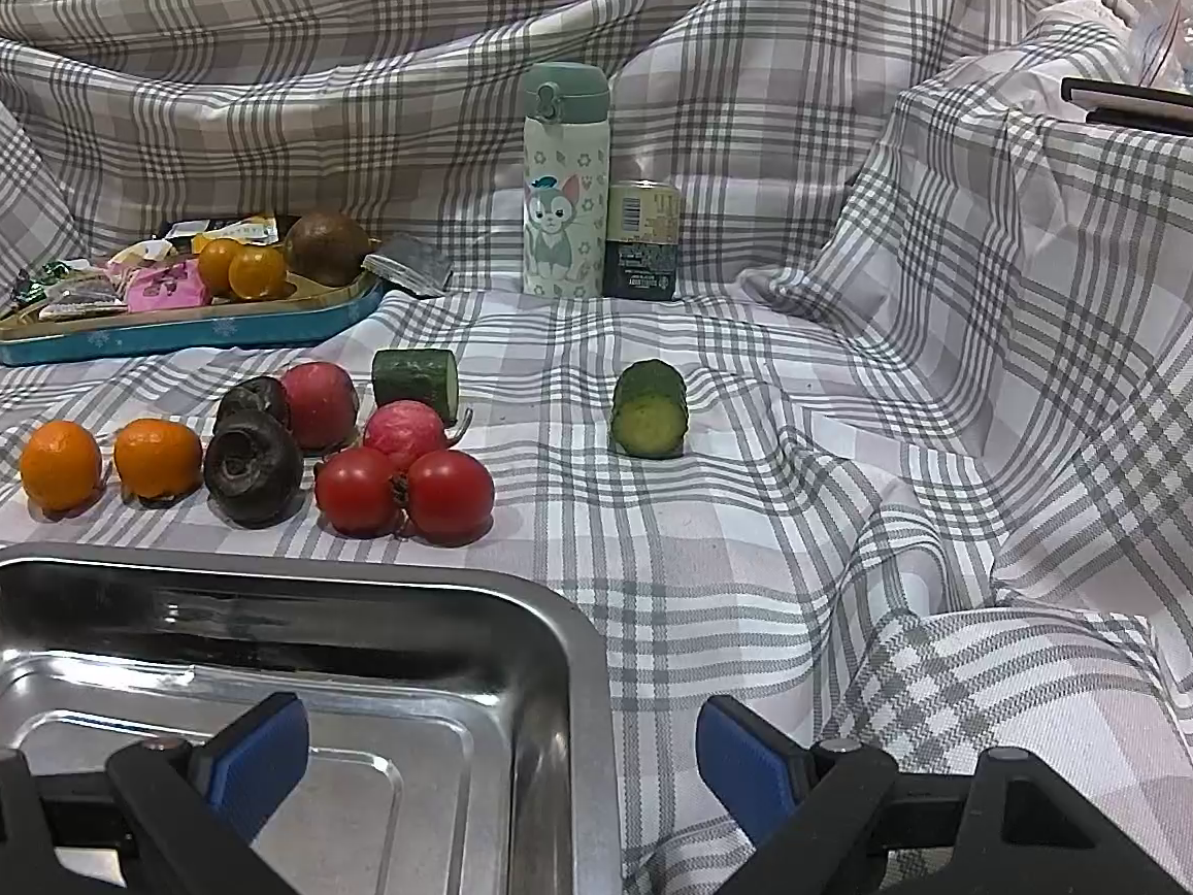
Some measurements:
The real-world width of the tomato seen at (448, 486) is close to 3.2 cm.
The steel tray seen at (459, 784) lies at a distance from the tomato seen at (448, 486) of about 11.2 cm.
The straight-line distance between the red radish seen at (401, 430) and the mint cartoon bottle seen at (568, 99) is 31.3 cm.
